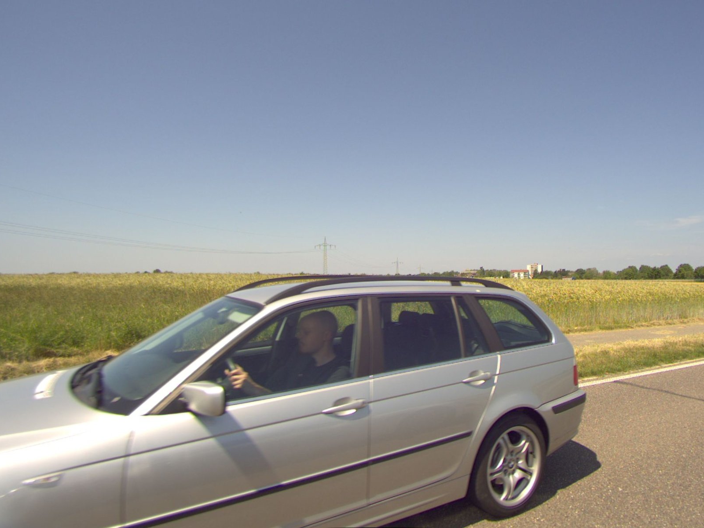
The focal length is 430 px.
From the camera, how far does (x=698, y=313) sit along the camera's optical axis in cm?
1835

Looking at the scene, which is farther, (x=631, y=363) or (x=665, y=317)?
(x=665, y=317)

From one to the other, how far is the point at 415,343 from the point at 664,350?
7.13 feet

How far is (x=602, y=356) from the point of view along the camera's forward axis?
3.09 m

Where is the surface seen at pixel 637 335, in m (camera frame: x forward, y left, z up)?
(3.52, -2.49, -0.59)

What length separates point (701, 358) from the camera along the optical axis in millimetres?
7114

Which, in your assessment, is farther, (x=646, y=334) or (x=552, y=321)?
(x=646, y=334)

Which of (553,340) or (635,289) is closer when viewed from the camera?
(553,340)

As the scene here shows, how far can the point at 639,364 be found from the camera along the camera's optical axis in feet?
10.9

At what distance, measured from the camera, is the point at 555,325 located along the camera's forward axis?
302cm

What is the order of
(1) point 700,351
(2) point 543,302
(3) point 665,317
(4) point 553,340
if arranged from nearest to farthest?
(4) point 553,340
(2) point 543,302
(1) point 700,351
(3) point 665,317

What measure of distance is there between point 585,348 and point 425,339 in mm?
1525

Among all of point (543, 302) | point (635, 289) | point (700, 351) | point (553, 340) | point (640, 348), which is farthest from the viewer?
point (635, 289)

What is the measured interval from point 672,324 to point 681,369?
37.6ft

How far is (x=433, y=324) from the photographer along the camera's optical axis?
14.0 ft

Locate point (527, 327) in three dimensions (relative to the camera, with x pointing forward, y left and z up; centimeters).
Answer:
(327, -141, -48)

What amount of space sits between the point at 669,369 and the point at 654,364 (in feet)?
1.19

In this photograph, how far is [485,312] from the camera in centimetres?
282

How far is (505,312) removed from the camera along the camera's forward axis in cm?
329

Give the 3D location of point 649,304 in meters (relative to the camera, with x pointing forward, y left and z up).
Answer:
(18.36, -13.54, -1.76)

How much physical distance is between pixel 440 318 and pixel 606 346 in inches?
61.0

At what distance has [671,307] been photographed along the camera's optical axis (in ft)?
62.1

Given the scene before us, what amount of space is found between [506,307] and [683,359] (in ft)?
19.8
